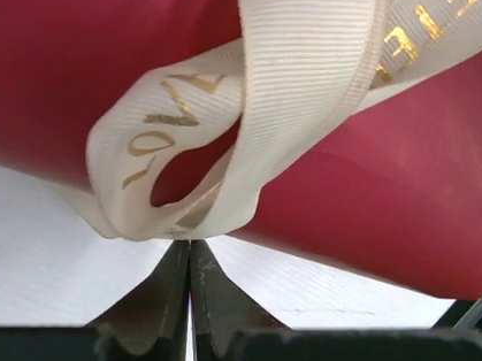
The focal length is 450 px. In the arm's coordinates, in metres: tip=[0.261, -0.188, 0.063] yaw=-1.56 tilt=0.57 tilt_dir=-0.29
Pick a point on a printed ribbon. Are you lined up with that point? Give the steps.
Printed ribbon: at (373, 2)
Where the gripper would land: (169, 199)
Offset right in the picture ~ 0.022 m
Offset up in the picture ~ 0.072 m
Picture right, in the arm's axes = (cos(yaw), sin(yaw)) = (cos(-1.56), sin(-1.56)) = (0.011, -1.000)
Picture up, in the arm's axes = (-sin(yaw), cos(yaw)) = (1.000, 0.011)
Move = offset right * picture right + offset up * picture up = 0.022 * (0.011, -1.000) + 0.072 * (1.000, 0.011) = (0.072, -0.021) m
Target = tip + move = (0.261, -0.188) + (0.072, -0.021) = (0.333, -0.209) m
Length of the move = sqrt(0.072**2 + (-0.021)**2) = 0.075 m
Lined up (within 0.02 m)? 0.075 >= 0.02, so no
